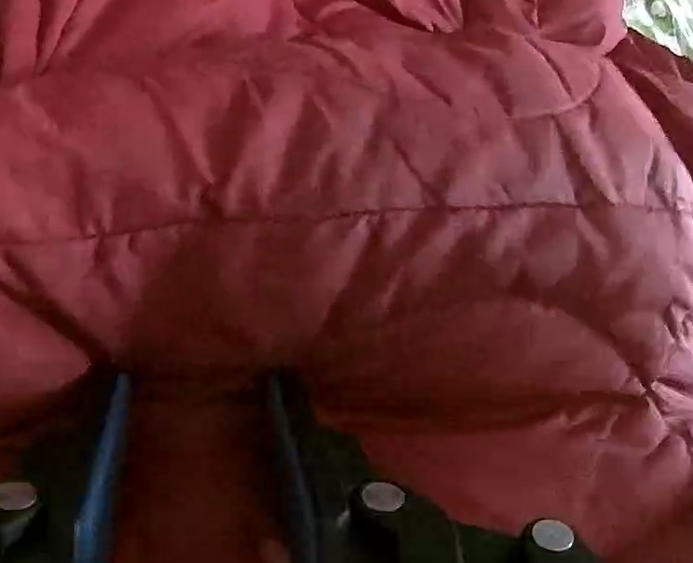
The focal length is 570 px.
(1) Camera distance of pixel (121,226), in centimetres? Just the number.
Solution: 10
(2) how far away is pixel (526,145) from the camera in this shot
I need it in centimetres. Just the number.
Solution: 13
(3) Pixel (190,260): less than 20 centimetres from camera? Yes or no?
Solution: Yes
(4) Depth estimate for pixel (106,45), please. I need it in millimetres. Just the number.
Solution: 128
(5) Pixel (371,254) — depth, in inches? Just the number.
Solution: 4
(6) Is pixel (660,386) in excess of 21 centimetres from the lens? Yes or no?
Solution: No
